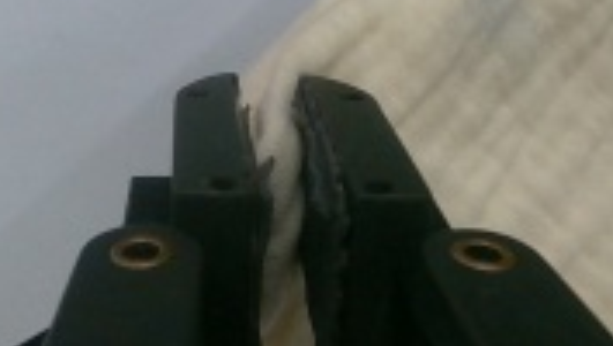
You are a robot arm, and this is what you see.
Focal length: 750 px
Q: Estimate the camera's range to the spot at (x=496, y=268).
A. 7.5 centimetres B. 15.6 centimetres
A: A.
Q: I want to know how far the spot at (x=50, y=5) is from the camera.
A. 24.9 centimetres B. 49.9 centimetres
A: A.
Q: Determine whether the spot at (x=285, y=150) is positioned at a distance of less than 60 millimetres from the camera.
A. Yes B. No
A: B.
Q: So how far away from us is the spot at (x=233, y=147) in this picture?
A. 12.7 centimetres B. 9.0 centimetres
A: B.
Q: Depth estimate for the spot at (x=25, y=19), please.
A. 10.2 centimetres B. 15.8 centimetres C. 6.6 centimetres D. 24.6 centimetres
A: D.
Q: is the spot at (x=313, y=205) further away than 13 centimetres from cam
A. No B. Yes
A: A.
